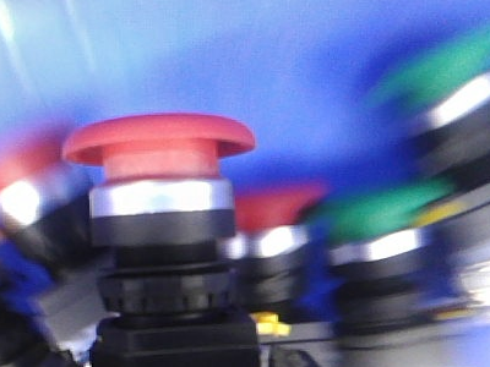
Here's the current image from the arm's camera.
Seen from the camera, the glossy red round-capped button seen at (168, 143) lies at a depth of 11.0 centimetres.
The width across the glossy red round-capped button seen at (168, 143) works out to 1.1 centimetres.
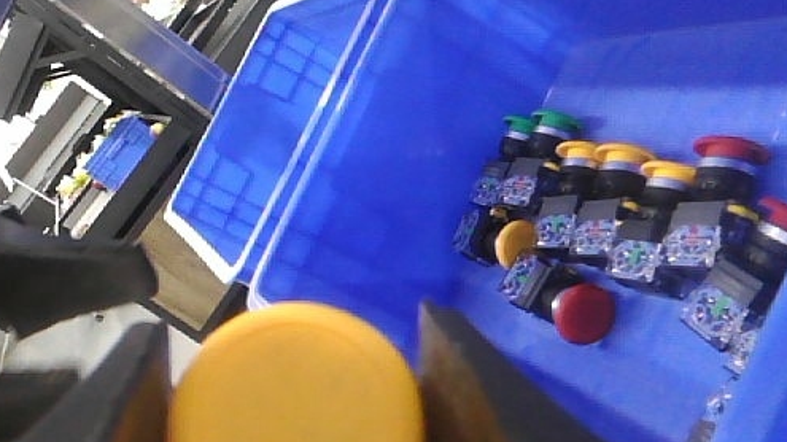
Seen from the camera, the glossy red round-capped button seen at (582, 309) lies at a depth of 48.1 centimetres.
